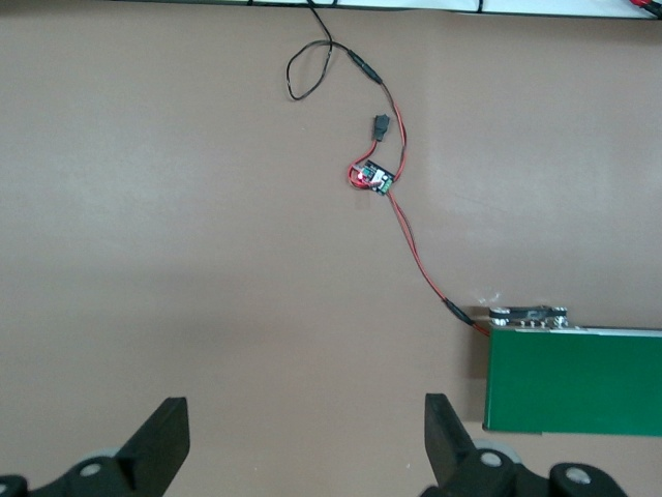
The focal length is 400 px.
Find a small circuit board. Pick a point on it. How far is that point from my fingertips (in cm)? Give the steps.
Where the fingertips would meet: pixel (309, 404), depth ≈ 16.4 cm
Small circuit board: pixel (375, 176), depth ≈ 60.7 cm
Ahead = object depth - fingertip depth = 60.7 - 16.4 = 44.3 cm
Right of the fingertips ≈ 7.3 cm
Down from the fingertips ≈ -17.8 cm
Total distance = √(ahead² + right² + down²) = √(44.3² + 7.3² + (-17.8)²) = 48.3 cm
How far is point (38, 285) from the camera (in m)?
0.638
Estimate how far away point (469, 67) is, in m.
0.603
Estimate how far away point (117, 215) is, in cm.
62.8
